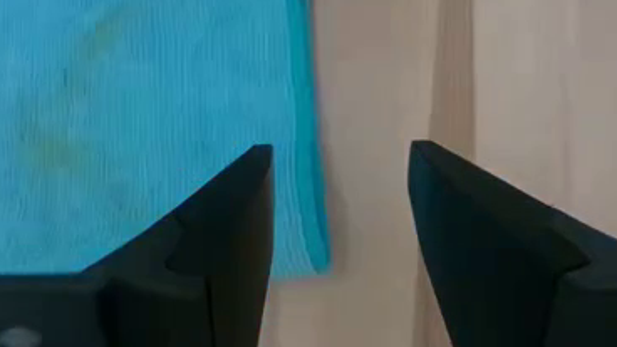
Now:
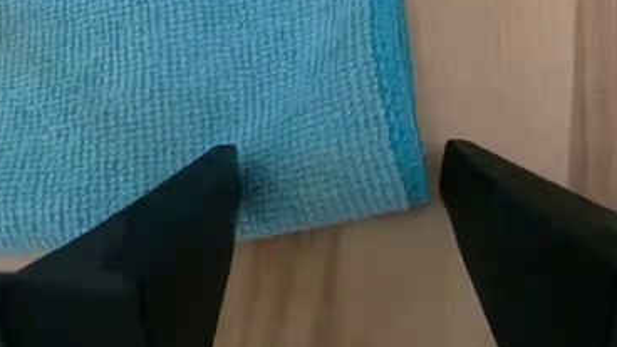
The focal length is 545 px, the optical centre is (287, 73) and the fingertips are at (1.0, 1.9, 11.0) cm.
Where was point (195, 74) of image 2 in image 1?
[185, 187]
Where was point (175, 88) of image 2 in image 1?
[173, 196]
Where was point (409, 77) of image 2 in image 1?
[316, 191]
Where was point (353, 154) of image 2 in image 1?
[281, 239]
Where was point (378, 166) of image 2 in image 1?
[297, 249]
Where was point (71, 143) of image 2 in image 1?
[105, 233]
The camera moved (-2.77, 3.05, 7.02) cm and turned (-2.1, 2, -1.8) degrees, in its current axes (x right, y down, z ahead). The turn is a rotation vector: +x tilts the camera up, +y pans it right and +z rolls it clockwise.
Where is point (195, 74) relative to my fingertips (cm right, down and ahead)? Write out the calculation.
Same point in image 1: (185, 187)
Lens distortion: small
With the camera's turn undone = (185, 187) rotated by (2.1, -2, 1.8) degrees = (163, 164)
Disparity in y = 164 - 74 = 90 px
Pixels from centre = 164 - 73 = 91 px
Depth = (focal length * move down - pixels from centre * move ahead) / disparity = (545 * 3.05 - 91 * 7.02) / 90 = (1662.25 - 638.82) / 90 = 1023.43 / 90 = 11.4 cm
Right of the camera = (x - centre x) * depth / focal length = (195 - 287) * 11.4 / 545 = -1.9 cm
Down from the camera = (y - centre y) * depth / focal length = (74 - 73) * 11.4 / 545 = 0.0 cm
From the fingertips = (right, down, depth) - fingertips = (-1.9, 0.0, 11.4) - (1.0, 1.9, 11.0) = (-2.9, -1.9, 0.4) cm
Would closing now pinch that exact spot? maybe
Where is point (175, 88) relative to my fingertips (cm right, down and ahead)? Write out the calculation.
Same point in image 1: (173, 196)
Lens distortion: small
With the camera's turn undone = (173, 196) rotated by (2.1, -2, 1.8) degrees = (150, 172)
Disparity in y = 172 - 88 = 84 px
Pixels from centre = 172 - 73 = 99 px
Depth = (focal length * move down - pixels from centre * move ahead) / disparity = (545 * 3.05 - 99 * 7.02) / 84 = (1662.25 - 694.98) / 84 = 967.27 / 84 = 11.5 cm
Right of the camera = (x - centre x) * depth / focal length = (175 - 287) * 11.5 / 545 = -2.4 cm
Down from the camera = (y - centre y) * depth / focal length = (88 - 73) * 11.5 / 545 = 0.3 cm
From the fingertips = (right, down, depth) - fingertips = (-2.4, 0.3, 11.5) - (1.0, 1.9, 11.0) = (-3.4, -1.6, 0.5) cm
Would closing now pinch that exact spot? maybe
